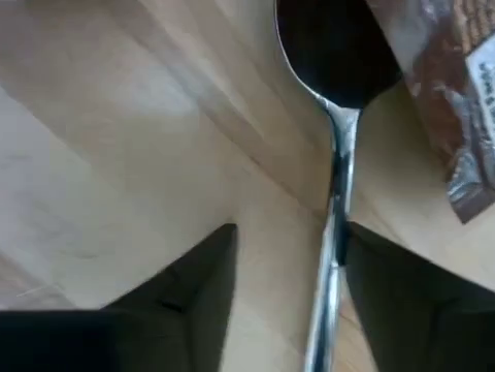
Operator: If this photo were printed on thin paper and viewed from the back against a light, which side would the metal spoon at column 338, row 155 be on, right or left?
Options: left | right
Robot: left
Operator: To find the metal spoon at column 338, row 155 in a copy of this photo rotated 180 degrees, should you look on the left or right?
Options: right | left
Robot: left
